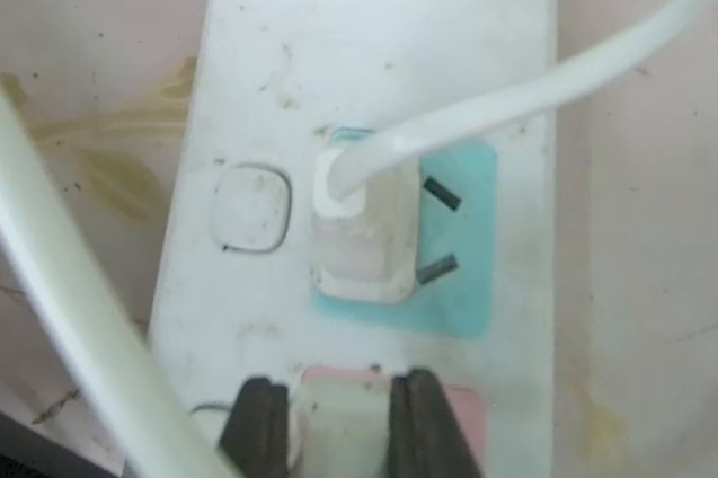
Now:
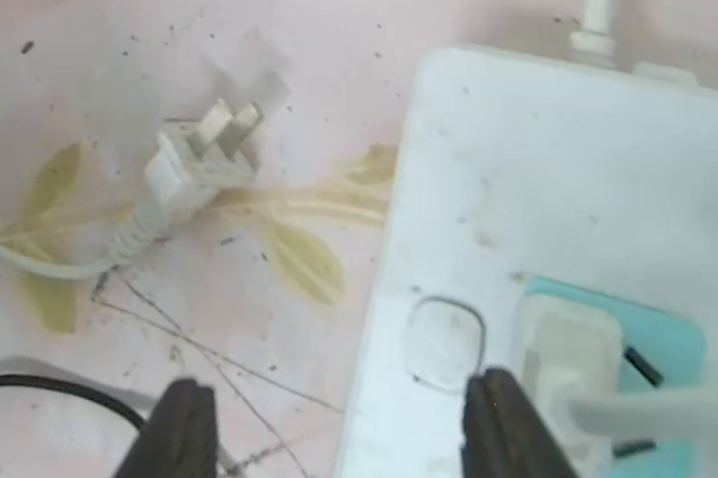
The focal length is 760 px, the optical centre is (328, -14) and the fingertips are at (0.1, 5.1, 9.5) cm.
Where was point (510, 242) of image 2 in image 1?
[311, 101]
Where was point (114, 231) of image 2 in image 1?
out of view
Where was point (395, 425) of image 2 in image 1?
[204, 299]
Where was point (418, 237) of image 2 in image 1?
[221, 111]
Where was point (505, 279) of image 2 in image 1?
[308, 135]
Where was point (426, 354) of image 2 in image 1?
[233, 220]
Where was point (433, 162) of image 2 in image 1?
[235, 38]
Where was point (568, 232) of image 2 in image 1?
[365, 82]
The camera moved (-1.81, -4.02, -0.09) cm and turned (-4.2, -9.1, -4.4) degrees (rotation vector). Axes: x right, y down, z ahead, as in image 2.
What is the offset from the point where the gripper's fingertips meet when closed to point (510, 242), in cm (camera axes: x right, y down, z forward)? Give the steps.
Same point in image 1: (311, 101)
Lens distortion: small
Without the rotation = (311, 101) rotated by (4.2, 9.1, 4.4) degrees = (425, 48)
Shift in y = 48 - 242 = -194 px
Pixels from centre = 48 - (-14) = 62 px
Depth = (focal length * move down - pixels from centre * move ahead) / shift = (760 * (-4.02) - 62 * (-0.09)) / (-194) = (-3055.2 - (-5.58)) / (-194) = -3049.62 / (-194) = 15.7 cm
Right of the camera: about 3.8 cm
Down from the camera: about 4.9 cm
Offset = (right, down, depth) - fingertips = (3.8, 4.9, 15.7) - (0.1, 5.1, 9.5) = (3.7, -0.2, 6.2) cm
Between the fingers? no
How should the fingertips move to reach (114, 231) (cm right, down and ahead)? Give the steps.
Same point in image 1: out of view, so can't triangulate
Depth by eye: about 22.2 cm
Right of the camera: about -6.3 cm
Down from the camera: about 6.7 cm
Offset = (right, down, depth) - fingertips = (-6.3, 6.7, 22.2) - (0.1, 5.1, 9.5) = (-6.4, 1.6, 12.7) cm
Between the fingers? no
